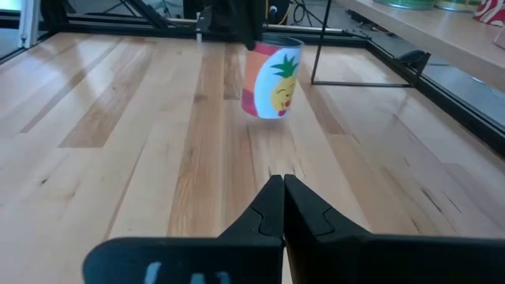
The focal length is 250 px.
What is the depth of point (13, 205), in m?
0.21
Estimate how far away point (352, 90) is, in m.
0.45
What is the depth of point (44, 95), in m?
0.35
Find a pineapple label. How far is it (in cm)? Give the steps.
Position in the image: (272, 63)
Edges: (265, 117), (275, 45)
Size in the image = √((275 - 265)² + (117 - 45)²) = 73 px
Actual size ≈ 8.5 cm
Depth = focal length × actual size / size in the image = 250 × 8.5 / 73 = 29.1 cm
